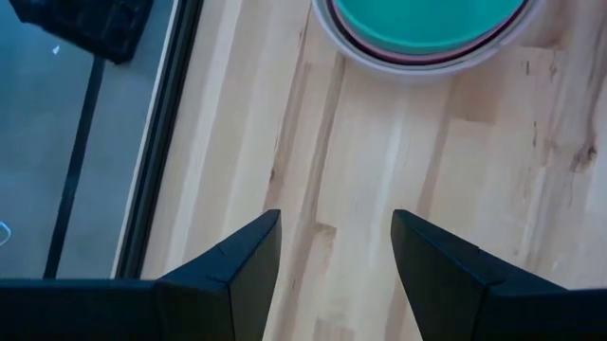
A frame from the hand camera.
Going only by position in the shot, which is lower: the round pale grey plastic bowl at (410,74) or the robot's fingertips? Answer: The robot's fingertips are lower in the shot.
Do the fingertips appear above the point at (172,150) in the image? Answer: No.
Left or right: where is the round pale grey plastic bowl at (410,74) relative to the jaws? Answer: I'd say right.
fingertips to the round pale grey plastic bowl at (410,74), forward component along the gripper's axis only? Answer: Roughly 152 mm.
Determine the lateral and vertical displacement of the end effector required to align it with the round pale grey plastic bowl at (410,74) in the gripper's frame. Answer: Shift 69 mm right and 47 mm up.
